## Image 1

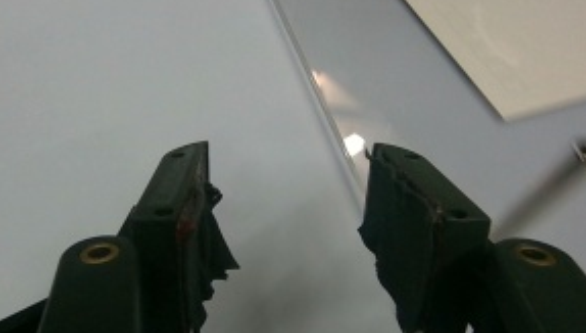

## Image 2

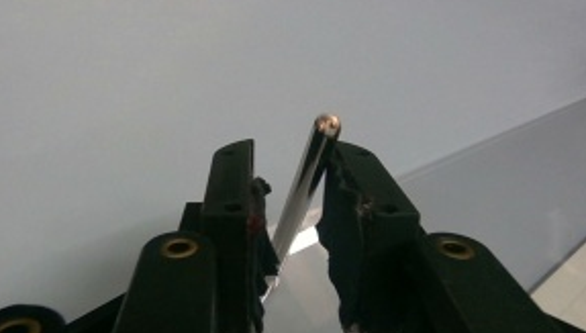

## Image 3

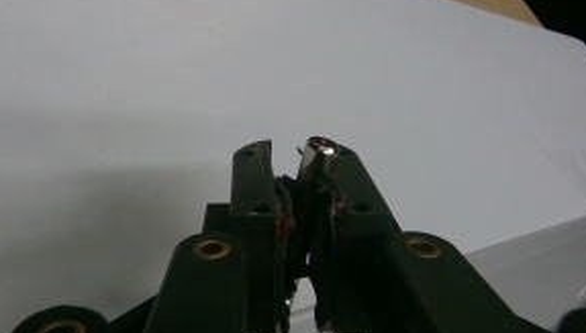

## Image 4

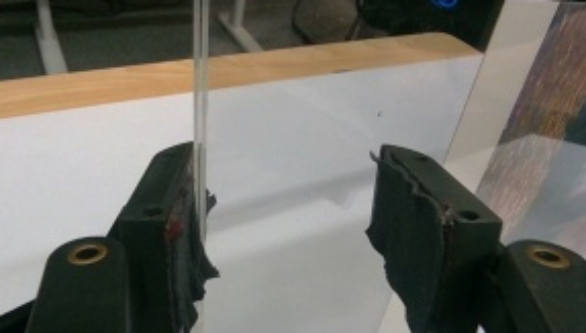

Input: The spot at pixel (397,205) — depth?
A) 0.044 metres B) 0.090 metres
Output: B) 0.090 metres
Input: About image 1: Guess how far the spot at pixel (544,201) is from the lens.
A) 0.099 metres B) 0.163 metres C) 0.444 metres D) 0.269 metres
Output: B) 0.163 metres
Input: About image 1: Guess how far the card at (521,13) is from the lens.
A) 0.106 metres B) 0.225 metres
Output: B) 0.225 metres
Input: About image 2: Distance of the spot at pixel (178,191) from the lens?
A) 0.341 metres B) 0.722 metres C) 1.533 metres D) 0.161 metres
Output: D) 0.161 metres
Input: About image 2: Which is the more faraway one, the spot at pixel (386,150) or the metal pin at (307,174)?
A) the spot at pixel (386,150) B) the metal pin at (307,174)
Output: A) the spot at pixel (386,150)
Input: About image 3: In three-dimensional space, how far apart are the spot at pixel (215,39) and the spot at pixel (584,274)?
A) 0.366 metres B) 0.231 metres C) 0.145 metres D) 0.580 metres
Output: B) 0.231 metres
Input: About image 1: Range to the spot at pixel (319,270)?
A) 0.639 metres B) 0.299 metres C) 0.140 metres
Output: C) 0.140 metres
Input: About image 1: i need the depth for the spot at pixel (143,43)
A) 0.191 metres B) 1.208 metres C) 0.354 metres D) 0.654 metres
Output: A) 0.191 metres
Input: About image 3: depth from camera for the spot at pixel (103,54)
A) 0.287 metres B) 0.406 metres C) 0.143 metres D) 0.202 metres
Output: C) 0.143 metres
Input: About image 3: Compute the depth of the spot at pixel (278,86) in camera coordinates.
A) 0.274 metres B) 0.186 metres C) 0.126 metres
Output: B) 0.186 metres
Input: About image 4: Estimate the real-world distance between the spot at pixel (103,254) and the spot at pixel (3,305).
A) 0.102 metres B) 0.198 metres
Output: B) 0.198 metres
